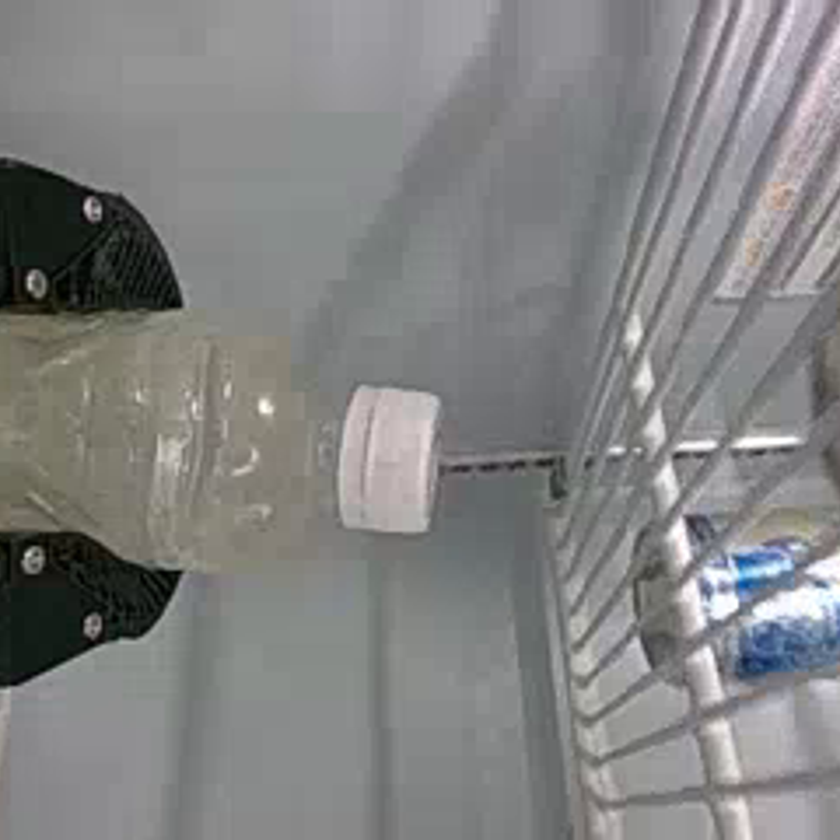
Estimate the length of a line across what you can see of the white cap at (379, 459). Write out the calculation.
Real span: about 1.8 cm
Edges: (340, 456), (434, 464)
Span in pixels = sqrt((434 - 340)^2 + (464 - 456)^2) = 94 px
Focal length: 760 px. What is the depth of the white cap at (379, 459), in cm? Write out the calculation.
Depth = focal length * real span / span in pixels = 760 * 1.8 / 94 = 14.6 cm
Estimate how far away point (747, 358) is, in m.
0.323
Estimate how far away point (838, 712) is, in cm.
37.6
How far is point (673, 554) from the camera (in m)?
0.214
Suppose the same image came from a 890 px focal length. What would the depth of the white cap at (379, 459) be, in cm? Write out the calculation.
Depth = focal length * real span / span in pixels = 890 * 1.8 / 94 = 17.0 cm
